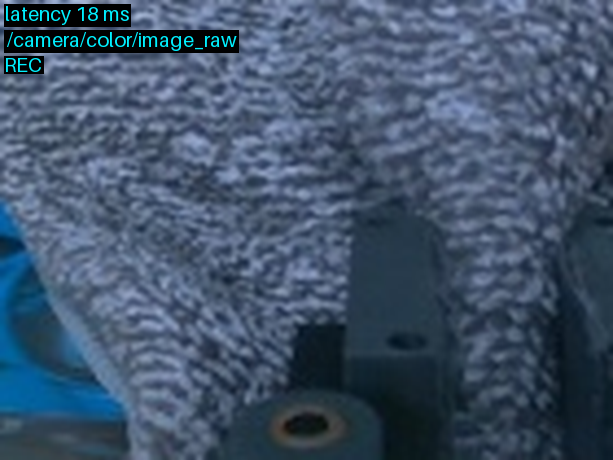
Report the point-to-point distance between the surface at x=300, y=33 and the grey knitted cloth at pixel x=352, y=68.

They're about 0.010 meters apart.

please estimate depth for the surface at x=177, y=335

Around 0.094 meters.

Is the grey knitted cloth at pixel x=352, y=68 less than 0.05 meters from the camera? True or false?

false

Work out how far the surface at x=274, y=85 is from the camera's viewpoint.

The surface at x=274, y=85 sits about 0.107 meters away.

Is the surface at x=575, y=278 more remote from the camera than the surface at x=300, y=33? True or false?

false

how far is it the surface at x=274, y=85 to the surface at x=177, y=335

0.031 meters or so.

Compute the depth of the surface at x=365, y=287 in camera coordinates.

Close to 0.083 meters.

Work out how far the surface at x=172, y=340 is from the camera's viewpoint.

Somewhere near 0.093 meters.

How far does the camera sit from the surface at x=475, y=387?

0.086 meters, roughly.

